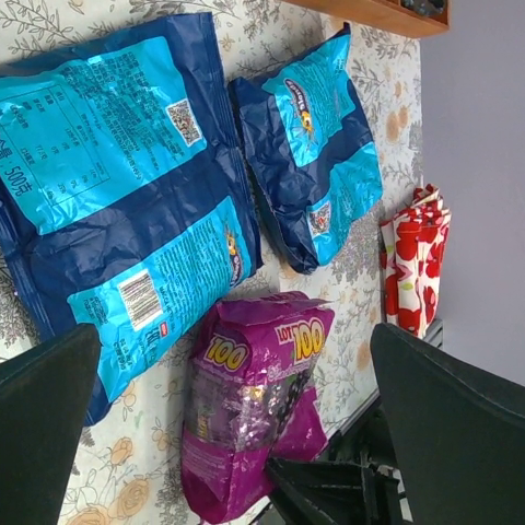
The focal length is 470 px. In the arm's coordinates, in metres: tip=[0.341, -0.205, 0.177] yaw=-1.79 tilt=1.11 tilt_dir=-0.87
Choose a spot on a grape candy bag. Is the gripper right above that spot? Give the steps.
Grape candy bag: at (263, 336)
Spot straight below the gripper: (19, 289)
Offset right in the picture ~ 0.149 m
Offset up in the picture ~ -0.045 m
Picture right, in the arm's axes = (cos(yaw), sin(yaw)) = (cos(-1.79), sin(-1.79)) = (-0.217, -0.976)
Picture up, in the arm's axes = (-sin(yaw), cos(yaw)) = (0.976, -0.217)
Move = offset right * picture right + offset up * picture up = 0.149 * (-0.217, -0.976) + (-0.045) * (0.976, -0.217) = (-0.076, -0.136) m
New position = tip + move = (0.341, -0.205) + (-0.076, -0.136) = (0.265, -0.341) m
Distance to move = sqrt((-0.076)**2 + (-0.136)**2) = 0.156 m
Lined up (within 0.02 m)? 0.156 >= 0.02, so no
